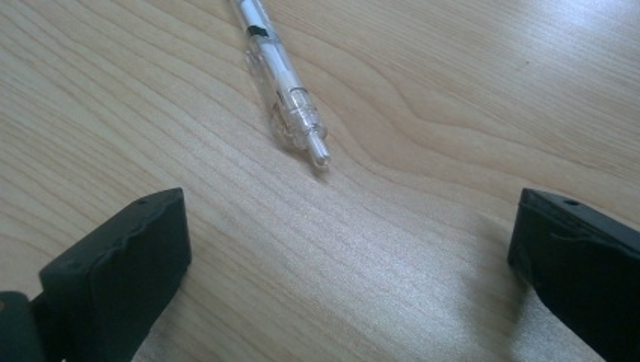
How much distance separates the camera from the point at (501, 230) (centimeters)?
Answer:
roughly 10.1 cm
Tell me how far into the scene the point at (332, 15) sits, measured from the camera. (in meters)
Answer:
roughly 0.144 m
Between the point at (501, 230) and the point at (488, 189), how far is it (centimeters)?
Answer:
roughly 1.4 cm
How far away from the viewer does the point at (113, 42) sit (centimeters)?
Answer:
roughly 13.7 cm
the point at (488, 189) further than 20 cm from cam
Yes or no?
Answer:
no
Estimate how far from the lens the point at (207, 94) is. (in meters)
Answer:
roughly 0.125 m
